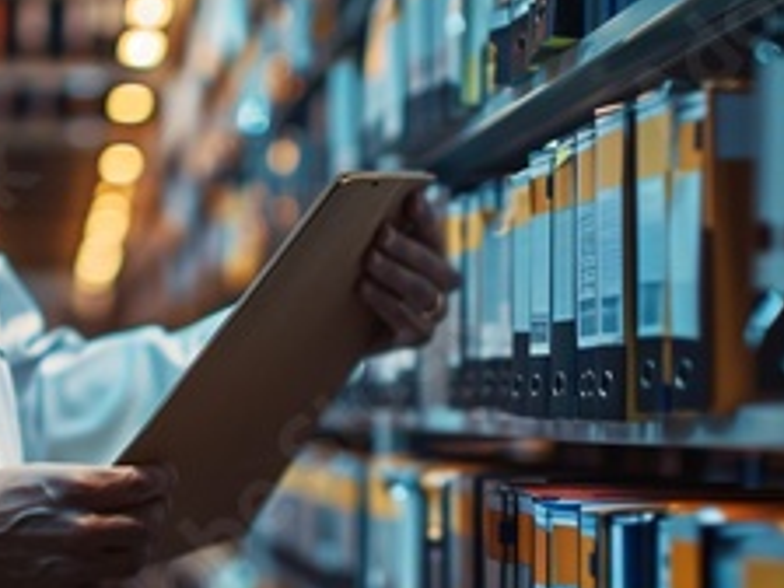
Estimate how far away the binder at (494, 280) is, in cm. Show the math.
Edge pixels: (496, 180), (494, 407)
True size ≈ 27.2 cm
Size in the image = √((496 - 494)² + (407 - 180)²) = 227 px
Focal length ≈ 1720 px
Depth = focal length × true size / size in the image = 1720 × 27.2 / 227 = 206.1 cm
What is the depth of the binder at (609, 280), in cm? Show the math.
Edge pixels: (611, 104), (603, 419)
True size ≈ 29.4 cm
Size in the image = √((611 - 603)² + (419 - 104)²) = 315 px
Depth = focal length × true size / size in the image = 1720 × 29.4 / 315 = 160.5 cm
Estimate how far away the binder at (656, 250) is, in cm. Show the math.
Edge pixels: (654, 89), (654, 414)
True size ≈ 28.5 cm
Size in the image = 414 - 89 = 325 px
Depth = focal length × true size / size in the image = 1720 × 28.5 / 325 = 150.8 cm
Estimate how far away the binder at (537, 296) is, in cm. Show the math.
Edge pixels: (540, 150), (535, 416)
True size ≈ 28.7 cm
Size in the image = √((540 - 535)² + (416 - 150)²) = 266 px
Depth = focal length × true size / size in the image = 1720 × 28.7 / 266 = 185.6 cm
